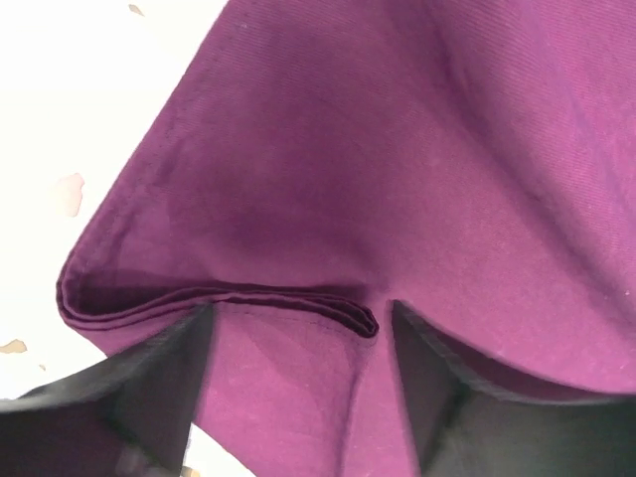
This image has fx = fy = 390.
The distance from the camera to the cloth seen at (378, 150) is 12.5 centimetres.
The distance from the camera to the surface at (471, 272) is 15.5 centimetres.
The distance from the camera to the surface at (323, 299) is 15.8 centimetres.
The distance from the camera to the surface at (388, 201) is 13.6 centimetres.
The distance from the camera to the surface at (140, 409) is 8.2 centimetres.
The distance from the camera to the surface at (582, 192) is 13.6 centimetres.
